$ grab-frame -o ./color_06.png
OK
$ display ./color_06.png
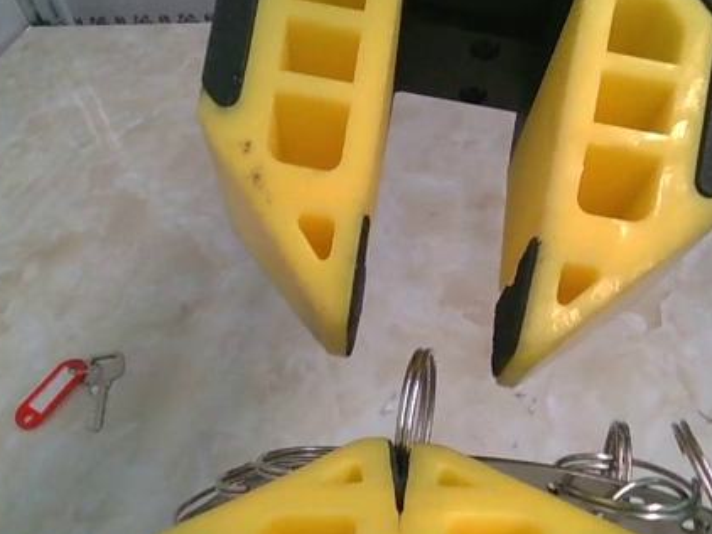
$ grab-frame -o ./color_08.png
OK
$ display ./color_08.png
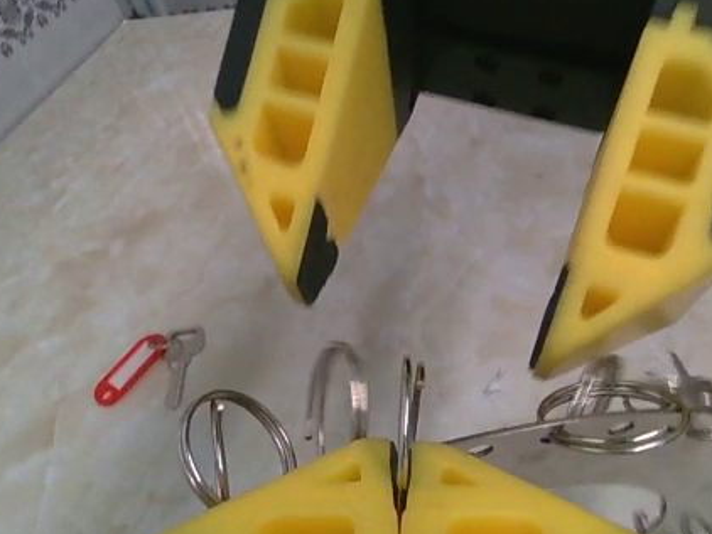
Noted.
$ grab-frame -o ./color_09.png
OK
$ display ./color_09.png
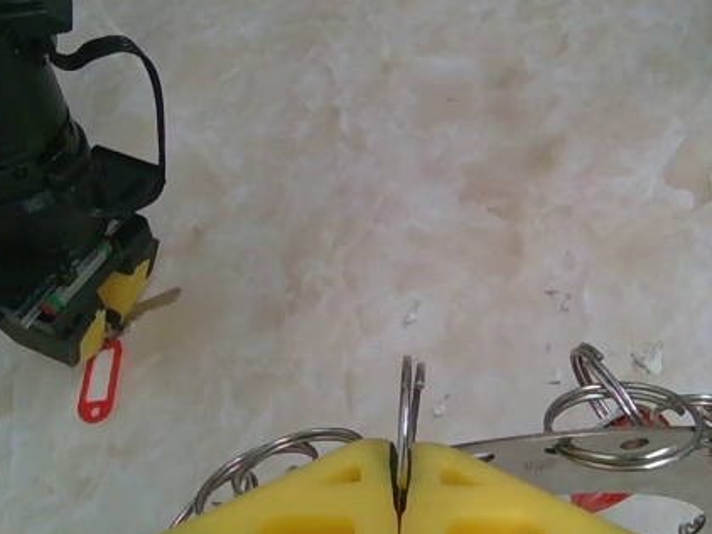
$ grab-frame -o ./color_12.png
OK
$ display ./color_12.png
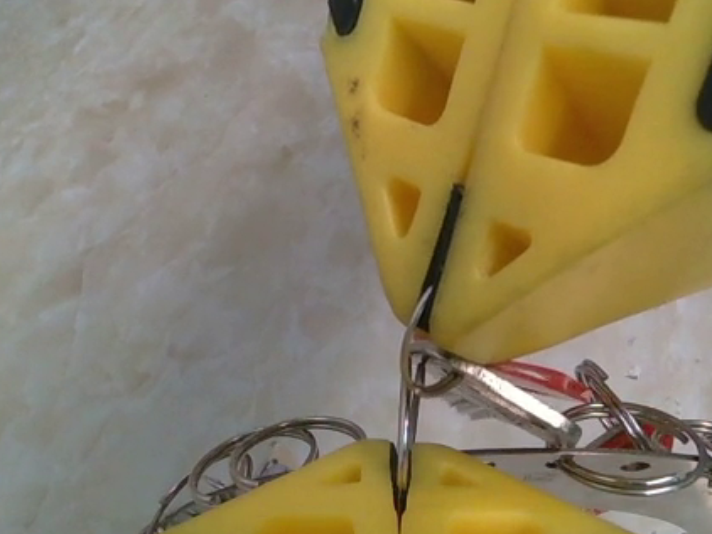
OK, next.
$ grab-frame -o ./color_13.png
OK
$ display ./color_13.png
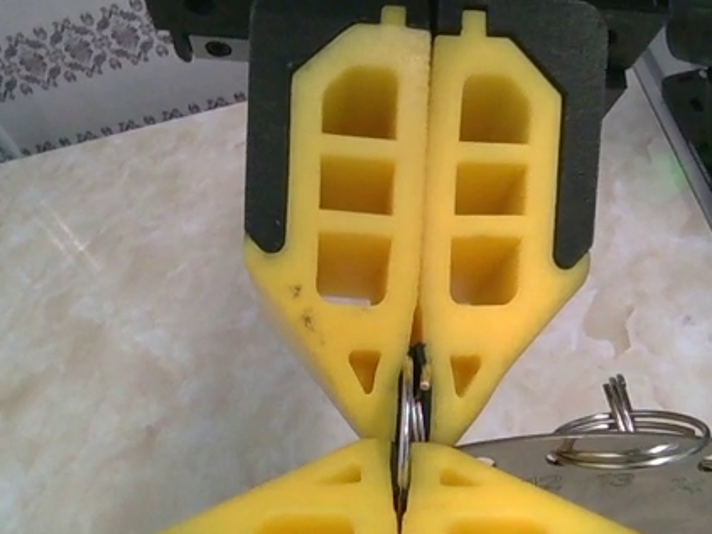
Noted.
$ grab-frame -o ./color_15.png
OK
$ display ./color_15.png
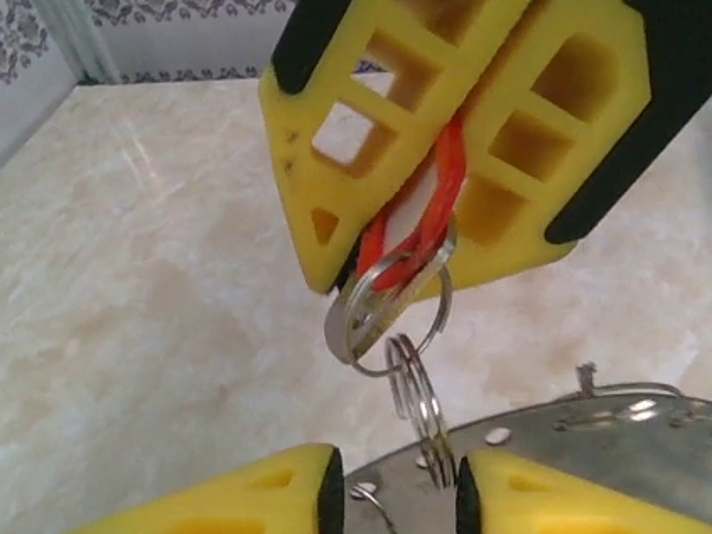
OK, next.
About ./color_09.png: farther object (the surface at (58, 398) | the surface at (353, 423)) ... The surface at (58, 398)
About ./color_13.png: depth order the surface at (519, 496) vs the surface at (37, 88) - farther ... The surface at (37, 88)
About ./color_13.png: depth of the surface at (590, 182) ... 9.8 cm
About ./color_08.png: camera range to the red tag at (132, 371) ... 37.8 cm
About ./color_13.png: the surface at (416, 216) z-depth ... 9.7 cm
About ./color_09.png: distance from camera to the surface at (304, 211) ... 39.9 cm
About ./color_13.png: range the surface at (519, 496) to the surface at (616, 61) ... 10.1 cm
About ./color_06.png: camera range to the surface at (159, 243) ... 48.3 cm
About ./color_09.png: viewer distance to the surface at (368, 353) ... 33.6 cm
